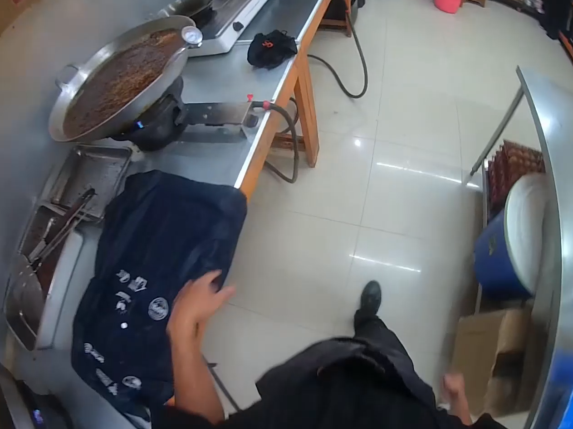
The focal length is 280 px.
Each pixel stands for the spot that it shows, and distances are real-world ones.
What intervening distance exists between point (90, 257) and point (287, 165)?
4.350 ft

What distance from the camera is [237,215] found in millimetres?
728

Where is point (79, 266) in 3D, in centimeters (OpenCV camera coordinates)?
(-69.7, 18.3, 74.5)

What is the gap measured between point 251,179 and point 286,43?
21.56 inches

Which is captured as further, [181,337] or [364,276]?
[364,276]

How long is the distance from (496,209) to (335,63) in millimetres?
1784

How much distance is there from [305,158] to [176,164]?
3.234 ft

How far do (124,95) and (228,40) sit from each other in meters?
0.57

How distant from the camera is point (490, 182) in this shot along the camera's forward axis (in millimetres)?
1257

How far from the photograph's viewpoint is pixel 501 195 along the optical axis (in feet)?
3.61

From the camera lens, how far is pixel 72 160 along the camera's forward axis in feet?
3.01

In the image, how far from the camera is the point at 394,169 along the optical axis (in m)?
1.69

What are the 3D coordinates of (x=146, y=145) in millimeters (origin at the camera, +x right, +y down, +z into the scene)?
(-493, -240, 877)

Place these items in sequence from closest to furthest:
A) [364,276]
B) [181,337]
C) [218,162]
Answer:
[181,337] → [218,162] → [364,276]

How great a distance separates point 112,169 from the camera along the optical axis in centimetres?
94.1

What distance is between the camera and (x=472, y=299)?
113.1 cm

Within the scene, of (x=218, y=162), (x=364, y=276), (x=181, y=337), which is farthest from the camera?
(x=364, y=276)

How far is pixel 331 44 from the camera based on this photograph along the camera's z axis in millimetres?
2258

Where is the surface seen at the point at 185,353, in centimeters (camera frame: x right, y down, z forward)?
(-15.6, 21.9, 37.8)

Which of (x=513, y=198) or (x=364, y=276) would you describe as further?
(x=364, y=276)

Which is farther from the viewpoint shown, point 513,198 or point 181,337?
point 513,198

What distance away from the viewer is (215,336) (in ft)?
4.50

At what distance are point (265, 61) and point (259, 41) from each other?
0.287ft
